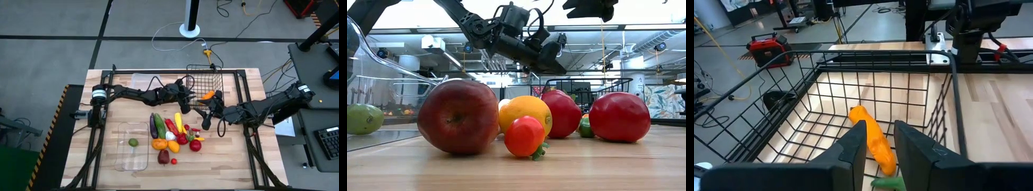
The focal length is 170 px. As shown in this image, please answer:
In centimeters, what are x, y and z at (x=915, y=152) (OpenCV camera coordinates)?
(2.1, 2.3, 7.1)

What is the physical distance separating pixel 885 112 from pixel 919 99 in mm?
75

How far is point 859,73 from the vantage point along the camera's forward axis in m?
0.450

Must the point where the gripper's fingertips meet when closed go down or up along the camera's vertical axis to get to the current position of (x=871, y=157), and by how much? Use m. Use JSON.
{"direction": "down", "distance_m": 0.072}

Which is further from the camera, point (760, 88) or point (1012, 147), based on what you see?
point (760, 88)

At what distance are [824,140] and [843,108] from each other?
81 mm

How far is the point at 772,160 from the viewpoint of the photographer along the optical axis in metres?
0.279

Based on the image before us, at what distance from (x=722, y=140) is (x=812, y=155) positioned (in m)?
1.759

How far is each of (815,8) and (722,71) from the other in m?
2.019

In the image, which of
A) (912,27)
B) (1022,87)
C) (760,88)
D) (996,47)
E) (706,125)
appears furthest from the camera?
(760,88)

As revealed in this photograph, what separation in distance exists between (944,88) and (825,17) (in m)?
3.755

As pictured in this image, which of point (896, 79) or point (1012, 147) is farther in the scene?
point (896, 79)

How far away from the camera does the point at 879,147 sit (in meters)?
0.239

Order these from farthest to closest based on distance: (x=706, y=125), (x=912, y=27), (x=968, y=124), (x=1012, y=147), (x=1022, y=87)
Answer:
(x=706, y=125) > (x=912, y=27) > (x=1022, y=87) > (x=968, y=124) > (x=1012, y=147)

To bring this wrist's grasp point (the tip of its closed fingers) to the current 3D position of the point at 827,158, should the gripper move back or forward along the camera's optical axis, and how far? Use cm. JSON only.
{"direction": "back", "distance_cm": 4.9}

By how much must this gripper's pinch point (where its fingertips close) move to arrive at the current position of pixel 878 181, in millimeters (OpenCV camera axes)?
(7, 92, 115)

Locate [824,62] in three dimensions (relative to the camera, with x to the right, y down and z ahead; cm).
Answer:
(-11.5, -9.8, 48.7)

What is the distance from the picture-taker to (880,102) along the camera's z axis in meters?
0.352

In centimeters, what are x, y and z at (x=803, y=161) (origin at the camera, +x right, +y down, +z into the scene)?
(-9.9, 10.2, 27.1)

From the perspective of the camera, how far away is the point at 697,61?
3.154 metres

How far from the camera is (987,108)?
0.984ft

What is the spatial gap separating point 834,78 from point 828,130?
171 mm

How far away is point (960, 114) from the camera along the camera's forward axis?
14.3 centimetres

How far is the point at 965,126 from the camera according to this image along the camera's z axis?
27.8 centimetres

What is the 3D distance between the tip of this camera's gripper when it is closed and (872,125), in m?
0.158

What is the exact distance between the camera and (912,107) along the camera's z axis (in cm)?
32.5

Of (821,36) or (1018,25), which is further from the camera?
(821,36)
